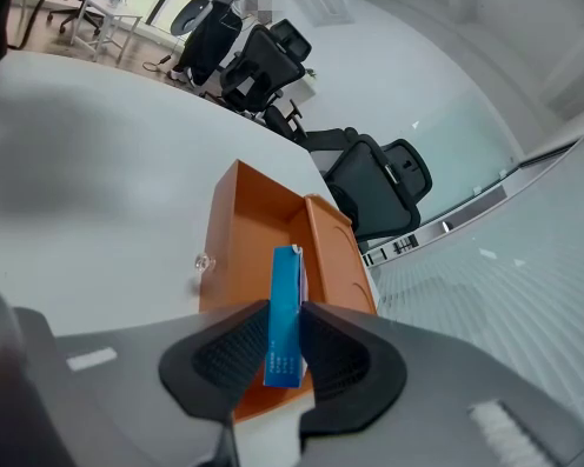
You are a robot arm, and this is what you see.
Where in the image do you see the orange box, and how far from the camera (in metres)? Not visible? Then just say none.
(259, 227), 0.260 m
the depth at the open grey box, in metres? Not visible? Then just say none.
none
